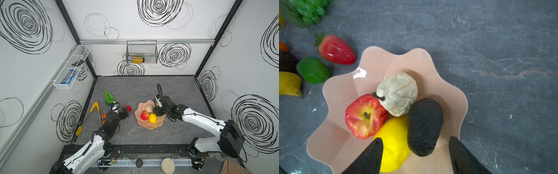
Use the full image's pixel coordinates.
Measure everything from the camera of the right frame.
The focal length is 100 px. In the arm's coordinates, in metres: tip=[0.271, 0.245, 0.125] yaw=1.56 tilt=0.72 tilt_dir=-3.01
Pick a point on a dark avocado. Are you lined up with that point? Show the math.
Dark avocado: pixel (425, 127)
Spot straight below the gripper: (416, 135)
Error right in the image: about 0.009 m
Error up in the image: about 0.008 m
Image right, in the arm's axes = (cos(yaw), sin(yaw)) = (cos(1.56), sin(1.56)) = (0.011, 1.000)
Image up, in the arm's axes = (-sin(yaw), cos(yaw)) = (-1.000, 0.011)
Move = error right * image right + error up * image up = 0.009 * (0.011, 1.000) + 0.008 * (-1.000, 0.011) = (-0.008, 0.009) m
Goal = tip + move = (0.271, 0.245) + (-0.008, 0.009) = (0.263, 0.254) m
Length of the move = sqrt((-0.008)^2 + 0.009^2) = 0.012 m
Lined up (within 0.02 m)? 0.012 < 0.02, so yes
